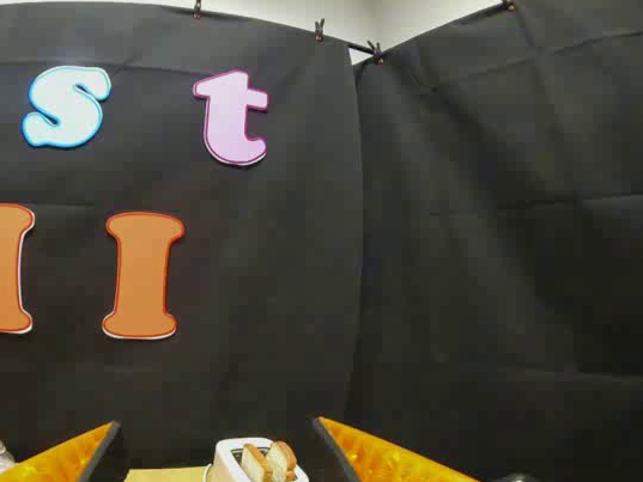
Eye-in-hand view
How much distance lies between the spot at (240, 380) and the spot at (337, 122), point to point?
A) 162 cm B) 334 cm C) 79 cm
C
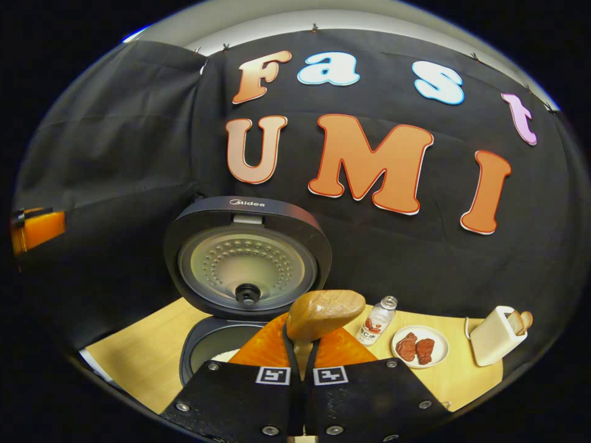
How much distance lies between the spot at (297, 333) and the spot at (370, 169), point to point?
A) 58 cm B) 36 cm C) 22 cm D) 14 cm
A
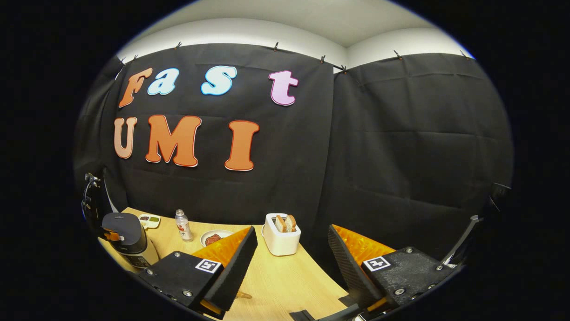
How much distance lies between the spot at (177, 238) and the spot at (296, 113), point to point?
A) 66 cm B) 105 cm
B
